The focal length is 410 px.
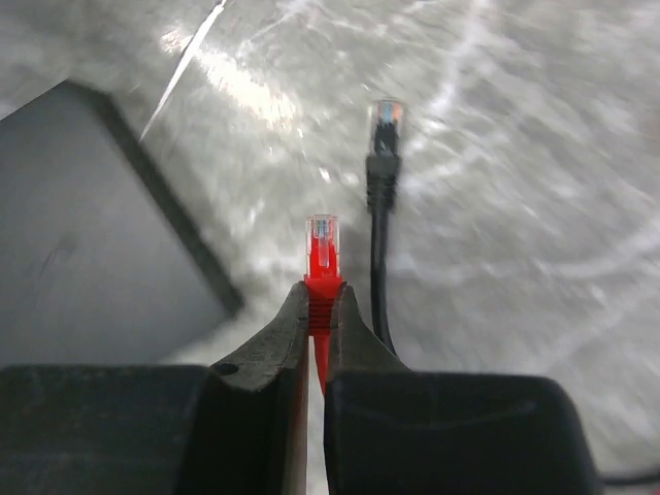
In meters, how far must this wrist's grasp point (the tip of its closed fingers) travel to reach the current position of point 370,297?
0.03

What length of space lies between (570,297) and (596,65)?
9.7 cm

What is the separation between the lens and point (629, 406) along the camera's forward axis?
0.625 ft

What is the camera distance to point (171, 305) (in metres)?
0.15

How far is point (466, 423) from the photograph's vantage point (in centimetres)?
3.1

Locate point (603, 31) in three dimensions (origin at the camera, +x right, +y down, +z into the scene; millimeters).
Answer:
(105, -85, 159)

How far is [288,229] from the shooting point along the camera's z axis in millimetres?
167

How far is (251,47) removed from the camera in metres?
0.15

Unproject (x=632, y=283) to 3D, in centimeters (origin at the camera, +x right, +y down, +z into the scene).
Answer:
(13.1, 1.7, 17.9)

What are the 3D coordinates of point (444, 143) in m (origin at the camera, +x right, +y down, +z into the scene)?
(0.043, -0.041, 0.164)

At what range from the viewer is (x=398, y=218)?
0.17 meters

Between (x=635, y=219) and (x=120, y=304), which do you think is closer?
(x=120, y=304)

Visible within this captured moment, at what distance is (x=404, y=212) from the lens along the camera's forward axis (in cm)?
16.8

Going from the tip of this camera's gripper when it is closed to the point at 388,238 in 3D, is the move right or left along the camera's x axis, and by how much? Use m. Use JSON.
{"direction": "right", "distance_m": 0.026}

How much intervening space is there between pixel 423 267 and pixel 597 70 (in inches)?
4.15

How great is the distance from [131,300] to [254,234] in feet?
0.17

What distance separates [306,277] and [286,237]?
3.2cm

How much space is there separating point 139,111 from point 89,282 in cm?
6.7

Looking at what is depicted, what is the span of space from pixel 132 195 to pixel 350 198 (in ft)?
0.26

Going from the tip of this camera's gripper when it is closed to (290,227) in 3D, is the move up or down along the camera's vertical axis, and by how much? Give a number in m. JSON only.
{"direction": "up", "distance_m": 0.026}

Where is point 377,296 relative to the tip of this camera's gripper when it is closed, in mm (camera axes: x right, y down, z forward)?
(22, 3, 24)

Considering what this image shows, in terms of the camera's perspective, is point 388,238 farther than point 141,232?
Yes

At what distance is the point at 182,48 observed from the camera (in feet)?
0.50

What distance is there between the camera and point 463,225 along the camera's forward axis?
171mm

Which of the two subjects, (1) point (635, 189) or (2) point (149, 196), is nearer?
(2) point (149, 196)
